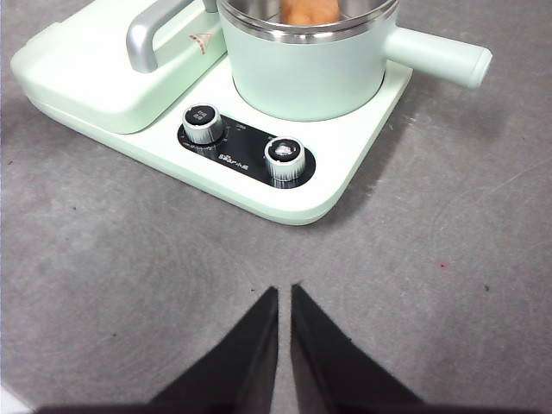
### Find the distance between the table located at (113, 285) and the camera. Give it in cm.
It's roughly 33.7 cm from the lens.

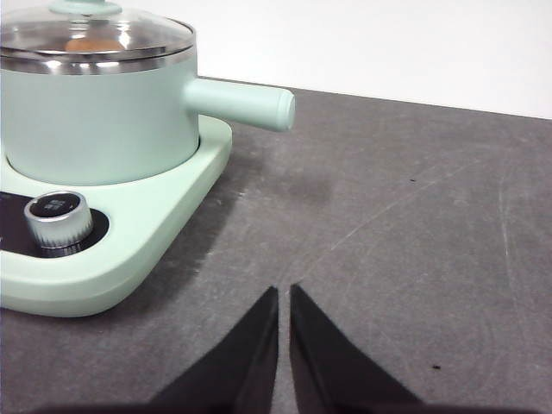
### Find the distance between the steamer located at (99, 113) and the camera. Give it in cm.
It's roughly 25.8 cm from the lens.

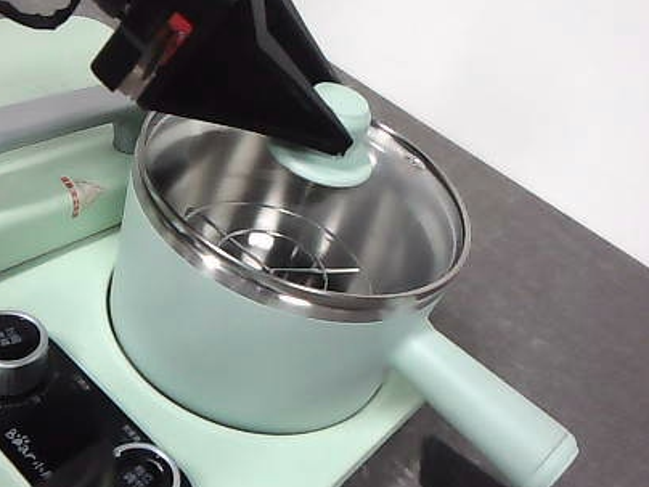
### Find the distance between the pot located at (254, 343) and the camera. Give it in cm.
It's roughly 29.1 cm from the lens.

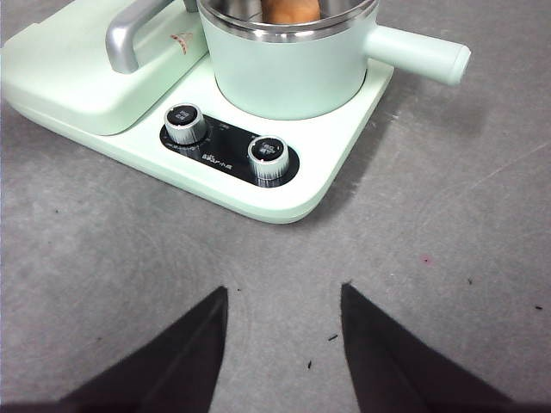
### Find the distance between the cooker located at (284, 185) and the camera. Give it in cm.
It's roughly 31.8 cm from the lens.

